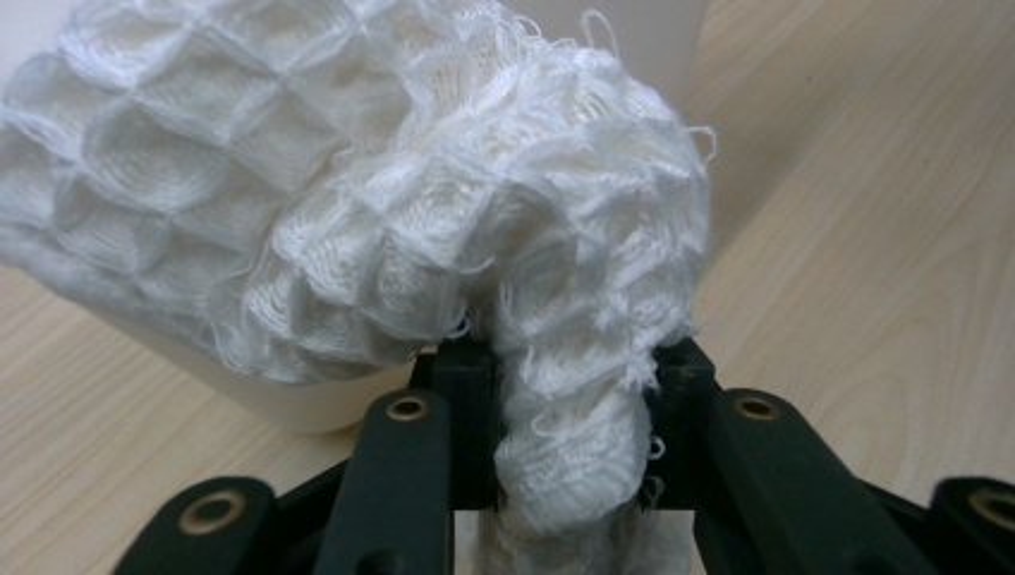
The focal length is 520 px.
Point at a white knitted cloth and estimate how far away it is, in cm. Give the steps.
Location: (396, 204)
Edges: (51, 287), (695, 287)
Size in the image = 695 − 51 = 644 px
Physical size ≈ 9.9 cm
Depth = focal length × physical size / size in the image = 520 × 9.9 / 644 = 8.0 cm
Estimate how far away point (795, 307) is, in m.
0.21
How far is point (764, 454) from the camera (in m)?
0.06
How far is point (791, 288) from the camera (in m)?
0.21
